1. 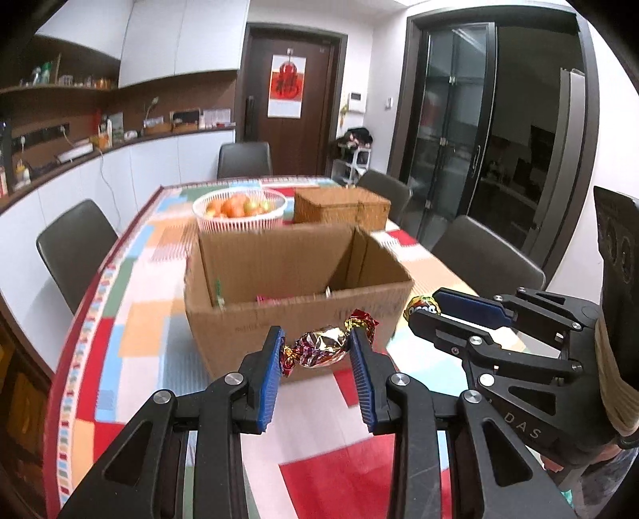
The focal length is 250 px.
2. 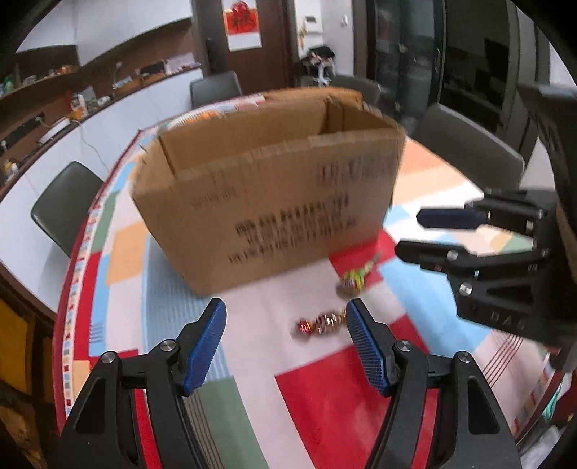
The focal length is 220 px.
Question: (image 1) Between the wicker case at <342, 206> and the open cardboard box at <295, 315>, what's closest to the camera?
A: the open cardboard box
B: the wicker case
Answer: A: the open cardboard box

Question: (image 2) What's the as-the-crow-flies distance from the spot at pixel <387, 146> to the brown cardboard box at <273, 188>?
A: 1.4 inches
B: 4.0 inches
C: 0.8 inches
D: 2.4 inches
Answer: B: 4.0 inches

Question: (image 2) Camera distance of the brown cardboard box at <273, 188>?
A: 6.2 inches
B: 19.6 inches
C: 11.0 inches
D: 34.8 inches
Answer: A: 6.2 inches

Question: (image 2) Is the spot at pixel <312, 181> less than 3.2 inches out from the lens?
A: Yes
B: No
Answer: B: No

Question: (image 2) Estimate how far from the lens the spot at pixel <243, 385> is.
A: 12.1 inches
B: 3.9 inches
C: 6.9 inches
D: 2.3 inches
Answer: C: 6.9 inches

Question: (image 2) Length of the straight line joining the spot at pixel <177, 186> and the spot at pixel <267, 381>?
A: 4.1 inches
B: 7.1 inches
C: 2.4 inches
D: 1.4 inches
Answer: B: 7.1 inches

